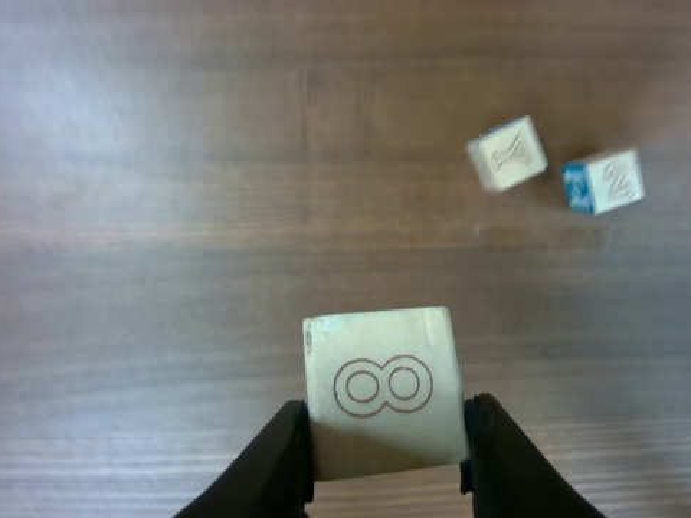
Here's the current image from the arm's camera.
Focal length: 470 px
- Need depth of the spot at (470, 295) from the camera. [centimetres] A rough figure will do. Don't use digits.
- twenty-nine centimetres
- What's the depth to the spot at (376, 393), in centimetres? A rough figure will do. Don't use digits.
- nine centimetres
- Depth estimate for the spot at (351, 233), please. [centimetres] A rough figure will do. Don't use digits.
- twenty-eight centimetres
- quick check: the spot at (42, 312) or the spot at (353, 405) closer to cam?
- the spot at (353, 405)
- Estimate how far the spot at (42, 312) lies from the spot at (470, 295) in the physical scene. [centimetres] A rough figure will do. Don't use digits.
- twenty-six centimetres
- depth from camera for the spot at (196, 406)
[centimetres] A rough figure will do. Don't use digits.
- thirty centimetres
